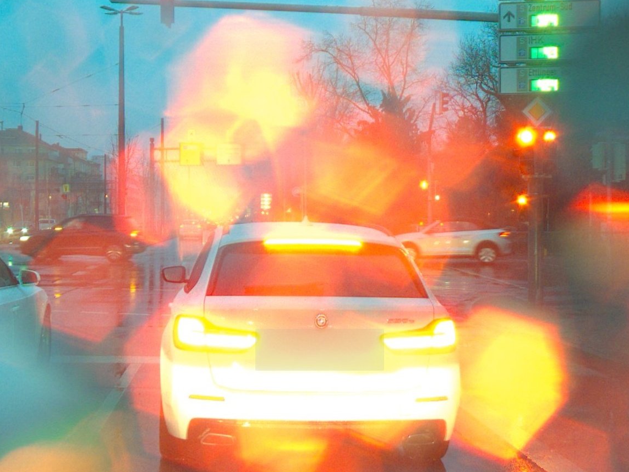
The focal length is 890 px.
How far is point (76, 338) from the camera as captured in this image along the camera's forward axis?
11.7 metres

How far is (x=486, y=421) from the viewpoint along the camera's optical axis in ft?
15.8

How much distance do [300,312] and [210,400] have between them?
2.25 feet

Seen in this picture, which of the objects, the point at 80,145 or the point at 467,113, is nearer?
the point at 467,113

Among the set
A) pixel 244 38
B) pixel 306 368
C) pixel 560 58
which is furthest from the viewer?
pixel 244 38

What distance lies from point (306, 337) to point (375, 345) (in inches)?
14.9

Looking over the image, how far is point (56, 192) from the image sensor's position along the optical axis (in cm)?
4758

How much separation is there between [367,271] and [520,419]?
1.13 m

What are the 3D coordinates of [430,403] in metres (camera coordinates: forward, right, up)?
(4.86, 0.62, -0.86)

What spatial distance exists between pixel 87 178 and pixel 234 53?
2337cm

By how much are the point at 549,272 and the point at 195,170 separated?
213 feet

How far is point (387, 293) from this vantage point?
4.94 m

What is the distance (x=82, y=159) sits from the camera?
157 feet

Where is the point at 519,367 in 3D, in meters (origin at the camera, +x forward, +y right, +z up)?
(4.96, 1.12, -0.68)

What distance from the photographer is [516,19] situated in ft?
54.3

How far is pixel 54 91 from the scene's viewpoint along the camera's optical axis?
155 feet

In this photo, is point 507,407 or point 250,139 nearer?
point 507,407

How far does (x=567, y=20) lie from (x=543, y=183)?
64.0 meters

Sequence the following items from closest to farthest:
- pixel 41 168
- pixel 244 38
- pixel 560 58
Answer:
pixel 560 58 < pixel 41 168 < pixel 244 38

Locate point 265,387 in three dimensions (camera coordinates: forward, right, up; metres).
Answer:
(4.84, -0.27, -0.78)

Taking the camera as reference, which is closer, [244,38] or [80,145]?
[80,145]

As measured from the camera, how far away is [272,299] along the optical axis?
16.0 ft

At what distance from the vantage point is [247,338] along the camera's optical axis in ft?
16.0
